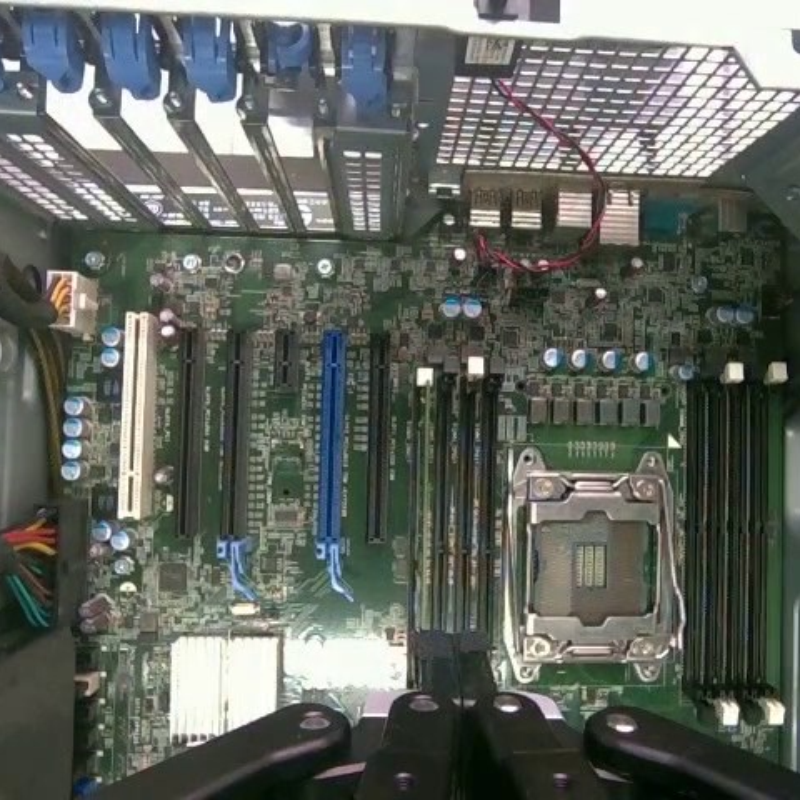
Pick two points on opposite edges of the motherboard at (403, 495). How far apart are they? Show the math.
Real size ≈ 30.9 cm
Opposite edges: (90, 506), (778, 484)
Apparent size = sqrt((778 - 90)^2 + (506 - 484)^2) = 688 px
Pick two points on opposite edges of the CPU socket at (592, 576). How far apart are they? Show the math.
Real size ≈ 8.4 cm
Opposite edges: (590, 472), (595, 662)
Apparent size = sqrt((595 - 590)^2 + (662 - 472)^2) = 190 px
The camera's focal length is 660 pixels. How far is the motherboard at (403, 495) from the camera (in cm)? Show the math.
Distance from the camera = focal length * real size / apparent size = 660 * 30.9 / 688 = 29.6 cm
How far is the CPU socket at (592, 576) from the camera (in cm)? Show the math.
Distance from the camera = focal length * real size / apparent size = 660 * 8.4 / 190 = 29.2 cm
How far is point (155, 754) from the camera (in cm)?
28.2
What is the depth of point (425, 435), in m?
0.293
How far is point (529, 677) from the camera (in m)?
0.292
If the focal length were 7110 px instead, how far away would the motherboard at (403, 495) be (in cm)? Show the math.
Distance from the camera = focal length * real size / apparent size = 7110 * 30.9 / 688 = 319.3 cm
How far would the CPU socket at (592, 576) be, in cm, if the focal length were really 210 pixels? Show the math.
Distance from the camera = focal length * real size / apparent size = 210 * 8.4 / 190 = 9.3 cm
